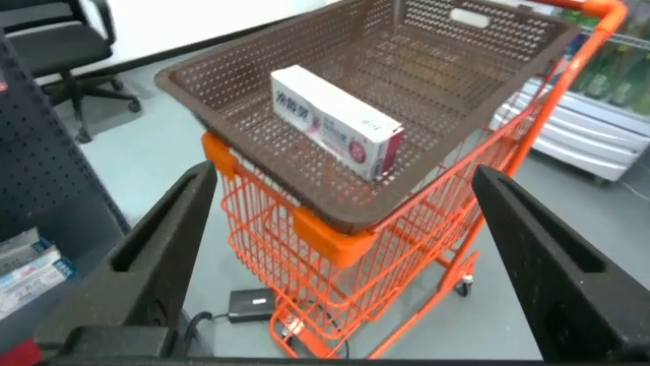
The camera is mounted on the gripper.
How much is the distance from the point at (x=421, y=175) to the point at (x=223, y=126)? I need it in millimeters. Roughly is fine. Don't use digits.
Answer: two hundred twelve millimetres
camera-to-point at (x=323, y=156) minus camera-to-point at (x=489, y=111)? I need it in millimeters. Roughly is fine. Don't use digits.
Answer: eighty-six millimetres
Distance, the point at (x=489, y=111) to the point at (x=228, y=113)? I need it in millimeters. Roughly is fine. Don't use digits.
Answer: three hundred fifty-seven millimetres
